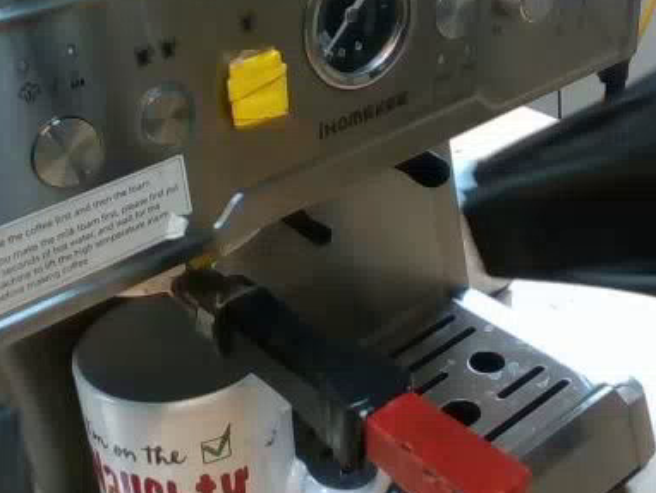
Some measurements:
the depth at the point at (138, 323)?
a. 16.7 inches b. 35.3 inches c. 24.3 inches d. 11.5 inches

a

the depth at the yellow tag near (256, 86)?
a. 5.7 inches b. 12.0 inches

b

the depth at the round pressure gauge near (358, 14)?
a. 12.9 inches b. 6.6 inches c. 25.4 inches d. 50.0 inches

a

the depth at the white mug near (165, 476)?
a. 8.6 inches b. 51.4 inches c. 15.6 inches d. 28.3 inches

c

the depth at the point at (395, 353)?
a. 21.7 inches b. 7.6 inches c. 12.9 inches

a

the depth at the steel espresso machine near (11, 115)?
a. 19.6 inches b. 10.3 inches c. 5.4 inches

b

